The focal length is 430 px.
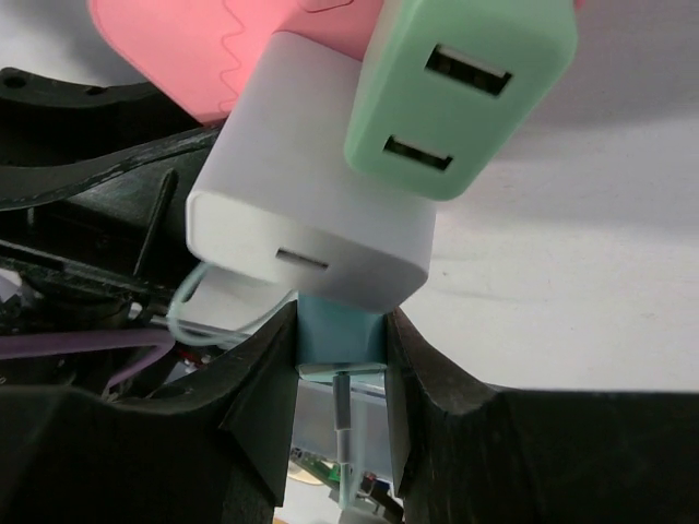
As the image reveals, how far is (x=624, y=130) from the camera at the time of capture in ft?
0.465

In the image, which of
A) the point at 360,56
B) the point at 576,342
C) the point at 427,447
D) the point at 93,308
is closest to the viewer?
the point at 427,447

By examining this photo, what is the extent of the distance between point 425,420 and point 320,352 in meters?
0.066

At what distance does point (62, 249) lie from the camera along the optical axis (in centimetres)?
16.1

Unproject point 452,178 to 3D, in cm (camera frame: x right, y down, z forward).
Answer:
(1.8, -1.5, 8.1)

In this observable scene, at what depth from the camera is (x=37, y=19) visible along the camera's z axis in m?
0.195

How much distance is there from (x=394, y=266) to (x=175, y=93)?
9.6 cm

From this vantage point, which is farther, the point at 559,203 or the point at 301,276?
the point at 559,203

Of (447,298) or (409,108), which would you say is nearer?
(409,108)

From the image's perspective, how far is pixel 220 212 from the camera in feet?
0.288

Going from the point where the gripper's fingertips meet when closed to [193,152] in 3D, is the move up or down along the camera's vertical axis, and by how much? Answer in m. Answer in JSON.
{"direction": "up", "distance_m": 0.054}

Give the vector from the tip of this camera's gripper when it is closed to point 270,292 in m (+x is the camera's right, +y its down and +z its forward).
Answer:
(-0.064, 0.007, 0.191)

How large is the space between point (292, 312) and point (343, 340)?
19 mm

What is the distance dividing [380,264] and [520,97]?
0.045 meters

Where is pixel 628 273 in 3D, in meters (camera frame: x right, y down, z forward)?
(0.121, 0.006, 0.191)

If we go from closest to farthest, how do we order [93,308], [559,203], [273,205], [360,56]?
[273,205] < [360,56] < [559,203] < [93,308]

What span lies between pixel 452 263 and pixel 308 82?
14.9 cm

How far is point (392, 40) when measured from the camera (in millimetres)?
62

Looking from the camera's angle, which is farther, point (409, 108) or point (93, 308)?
point (93, 308)

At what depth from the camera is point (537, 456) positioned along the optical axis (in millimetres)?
32

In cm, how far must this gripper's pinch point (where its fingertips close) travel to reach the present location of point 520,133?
9.2

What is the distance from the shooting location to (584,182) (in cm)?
16.2

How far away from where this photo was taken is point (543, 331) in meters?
0.249

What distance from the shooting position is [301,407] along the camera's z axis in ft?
2.020

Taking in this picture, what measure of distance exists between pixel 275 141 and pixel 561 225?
0.139 meters

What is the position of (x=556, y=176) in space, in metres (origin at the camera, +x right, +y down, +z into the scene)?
(0.076, -0.032, 0.165)

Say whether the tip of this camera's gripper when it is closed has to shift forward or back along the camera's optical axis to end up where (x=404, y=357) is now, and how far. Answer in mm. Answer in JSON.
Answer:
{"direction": "back", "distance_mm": 53}
